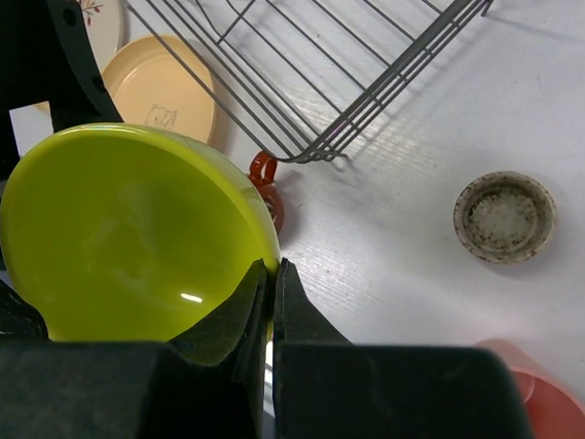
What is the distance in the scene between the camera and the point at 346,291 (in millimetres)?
400

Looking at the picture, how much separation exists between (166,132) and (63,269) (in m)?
0.085

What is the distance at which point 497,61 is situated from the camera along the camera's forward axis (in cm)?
35.6

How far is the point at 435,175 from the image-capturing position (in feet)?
1.222

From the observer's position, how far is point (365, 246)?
1.294 feet

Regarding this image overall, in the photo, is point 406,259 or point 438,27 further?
point 406,259

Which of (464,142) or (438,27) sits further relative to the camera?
(464,142)

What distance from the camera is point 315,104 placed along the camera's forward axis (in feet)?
1.386

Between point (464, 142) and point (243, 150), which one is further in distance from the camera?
point (243, 150)

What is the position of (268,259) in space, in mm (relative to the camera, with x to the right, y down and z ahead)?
(-8, 13, 132)

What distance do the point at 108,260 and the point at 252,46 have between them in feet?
1.141

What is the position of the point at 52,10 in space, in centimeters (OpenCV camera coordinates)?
(-11.0, -9.6, 18.3)

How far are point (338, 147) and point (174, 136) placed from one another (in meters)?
0.292

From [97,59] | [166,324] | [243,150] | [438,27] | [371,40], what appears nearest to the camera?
[166,324]

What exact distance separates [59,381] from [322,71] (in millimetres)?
427

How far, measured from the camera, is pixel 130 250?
0.189 metres

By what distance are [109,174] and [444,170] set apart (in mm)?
298

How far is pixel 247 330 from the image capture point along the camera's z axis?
8.4 centimetres

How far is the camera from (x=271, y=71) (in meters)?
0.444

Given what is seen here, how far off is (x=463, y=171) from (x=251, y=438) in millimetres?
342

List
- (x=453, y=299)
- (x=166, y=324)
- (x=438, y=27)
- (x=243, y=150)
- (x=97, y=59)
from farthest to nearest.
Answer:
(x=97, y=59)
(x=243, y=150)
(x=453, y=299)
(x=438, y=27)
(x=166, y=324)

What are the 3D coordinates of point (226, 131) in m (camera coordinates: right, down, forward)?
(-0.076, -0.102, 0.464)

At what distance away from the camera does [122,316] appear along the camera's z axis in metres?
0.184
